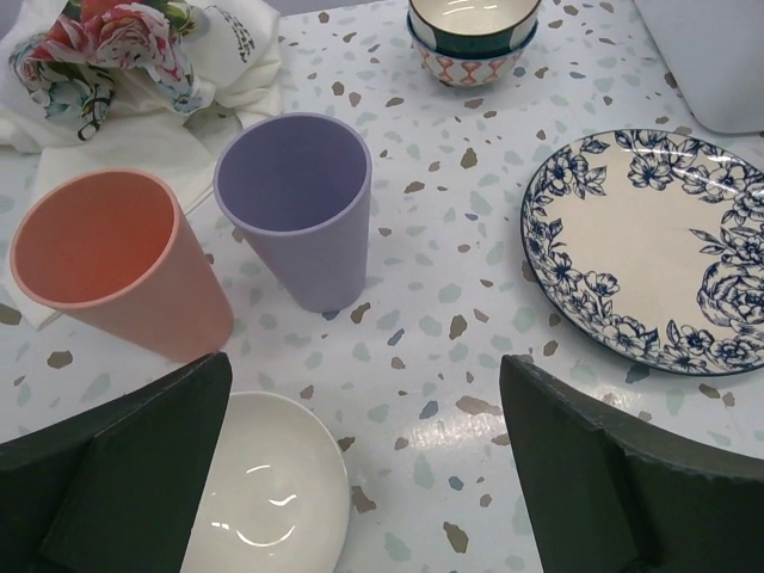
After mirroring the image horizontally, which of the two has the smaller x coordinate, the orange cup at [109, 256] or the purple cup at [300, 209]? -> the purple cup
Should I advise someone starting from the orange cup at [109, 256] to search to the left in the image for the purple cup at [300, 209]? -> no
